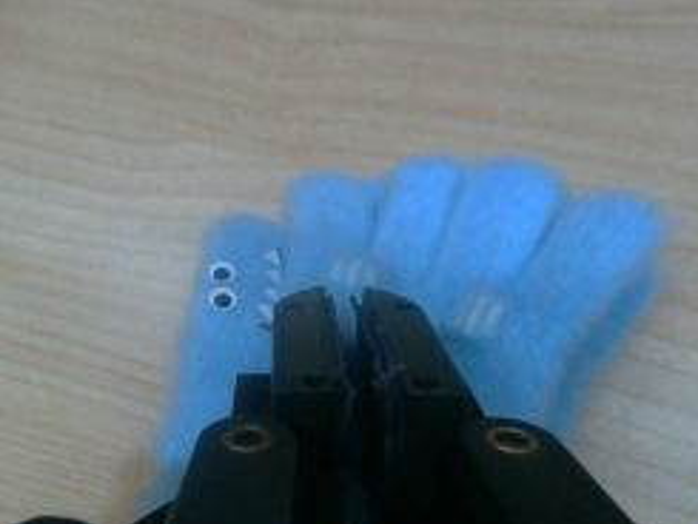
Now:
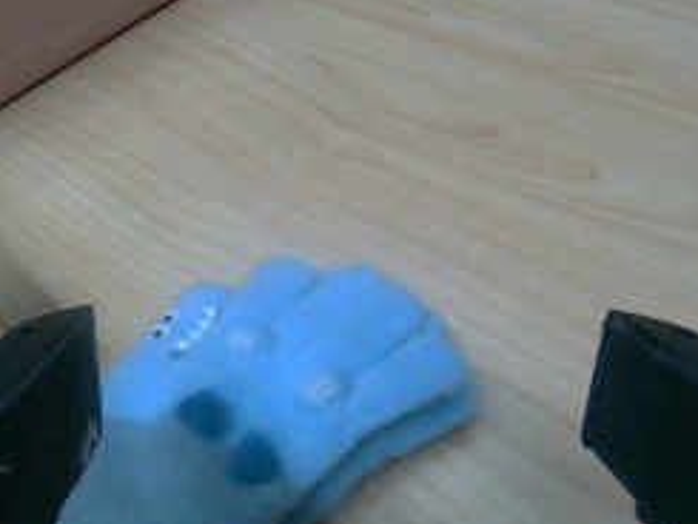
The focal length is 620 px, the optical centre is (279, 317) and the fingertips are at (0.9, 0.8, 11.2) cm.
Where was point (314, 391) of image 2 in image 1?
[476, 318]
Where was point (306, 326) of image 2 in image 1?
[414, 246]
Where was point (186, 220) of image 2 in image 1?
[148, 177]
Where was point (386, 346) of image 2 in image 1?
[536, 231]
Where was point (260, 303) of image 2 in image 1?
[331, 233]
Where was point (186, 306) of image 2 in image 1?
[236, 255]
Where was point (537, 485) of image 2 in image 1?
out of view
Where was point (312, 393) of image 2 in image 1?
[474, 321]
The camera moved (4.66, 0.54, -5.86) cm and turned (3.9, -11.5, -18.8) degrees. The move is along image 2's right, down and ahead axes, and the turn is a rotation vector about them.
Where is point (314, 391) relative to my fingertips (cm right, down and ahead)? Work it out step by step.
In image 1: (476, 318)
Lens distortion: small
Without the rotation = (476, 318) rotated by (-3.9, 11.5, 18.8) degrees = (604, 453)
Disparity in x = 604 - 314 = 290 px
Pixels from centre = 604 - 279 = 325 px
Depth = (focal length × move right - pixels from centre × move ahead) / disparity = (620 × 4.66 - 325 × (-5.86)) / 290 = (2889.2 - (-1904.5)) / 290 = 4793.7 / 290 = 16.5 cm
Right of the camera = (x - centre x) × depth / focal length = (314 - 279) × 16.5 / 620 = 0.9 cm
Down from the camera = (y - centre y) × depth / focal length = (391 - 317) × 16.5 / 620 = 2.0 cm
From the fingertips = (right, down, depth) - fingertips = (0.9, 2.0, 16.5) - (0.9, 0.8, 11.2) = (0.0, 1.2, 5.3) cm
Between the fingers? no
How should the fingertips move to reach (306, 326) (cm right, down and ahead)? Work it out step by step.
In image 1: (414, 246)
Lens distortion: small
Without the rotation = (414, 246) rotated by (-3.9, 11.5, 18.8) degrees = (560, 356)
Disparity in x = 560 - 306 = 254 px
Pixels from centre = 560 - 279 = 281 px
Depth = (focal length × move right - pixels from centre × move ahead) / disparity = (620 × 4.66 - 281 × (-5.86)) / 254 = (2889.2 - (-1646.66)) / 254 = 4535.86 / 254 = 17.9 cm
Right of the camera = (x - centre x) × depth / focal length = (306 - 279) × 17.9 / 620 = 0.8 cm
Down from the camera = (y - centre y) × depth / focal length = (326 - 317) × 17.9 / 620 = 0.3 cm
From the fingertips = (right, down, depth) - fingertips = (0.8, 0.3, 17.9) - (0.9, 0.8, 11.2) = (-0.1, -0.5, 6.7) cm
Between the fingers? no
